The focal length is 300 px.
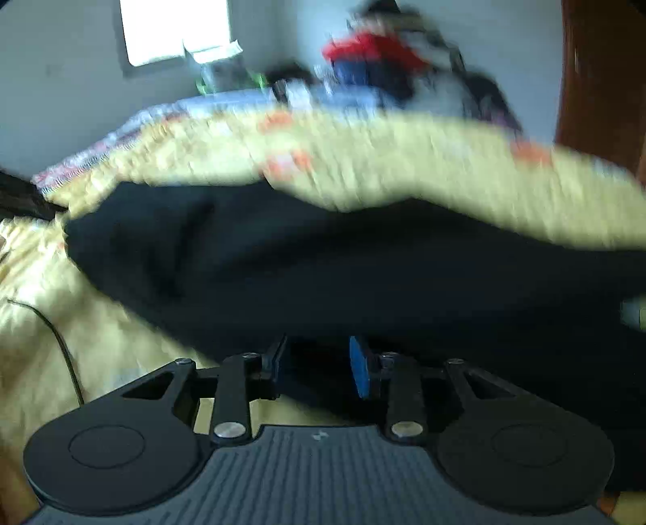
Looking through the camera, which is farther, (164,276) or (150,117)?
(150,117)

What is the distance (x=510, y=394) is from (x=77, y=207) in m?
0.633

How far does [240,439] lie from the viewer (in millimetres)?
54

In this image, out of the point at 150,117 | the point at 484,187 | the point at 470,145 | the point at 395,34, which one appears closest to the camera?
the point at 484,187

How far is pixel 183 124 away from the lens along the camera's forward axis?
77.6cm

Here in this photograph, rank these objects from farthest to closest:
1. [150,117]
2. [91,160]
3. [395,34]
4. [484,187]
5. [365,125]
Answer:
[395,34]
[150,117]
[91,160]
[365,125]
[484,187]

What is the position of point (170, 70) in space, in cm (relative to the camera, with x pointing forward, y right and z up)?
(179.2, -118.3, 158.9)

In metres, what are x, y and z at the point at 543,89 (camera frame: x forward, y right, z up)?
(1.416, 1.589, 1.292)

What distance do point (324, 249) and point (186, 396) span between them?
0.140 m

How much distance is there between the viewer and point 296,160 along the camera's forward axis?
0.428m

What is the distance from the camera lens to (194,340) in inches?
6.62

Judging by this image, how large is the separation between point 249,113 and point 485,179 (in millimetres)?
699

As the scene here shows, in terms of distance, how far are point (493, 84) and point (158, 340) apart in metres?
2.388

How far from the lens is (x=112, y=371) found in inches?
6.62

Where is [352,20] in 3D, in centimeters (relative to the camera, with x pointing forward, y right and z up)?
(162.6, 23.6, 181.1)

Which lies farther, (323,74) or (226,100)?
(323,74)

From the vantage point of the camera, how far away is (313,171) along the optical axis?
1.261ft

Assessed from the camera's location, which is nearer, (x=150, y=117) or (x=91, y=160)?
(x=91, y=160)

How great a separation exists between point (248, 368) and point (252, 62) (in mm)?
3058

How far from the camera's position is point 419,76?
158.9 cm

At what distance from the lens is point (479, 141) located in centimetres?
45.3

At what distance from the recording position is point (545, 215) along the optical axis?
26.1cm

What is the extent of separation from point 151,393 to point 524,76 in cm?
248.7
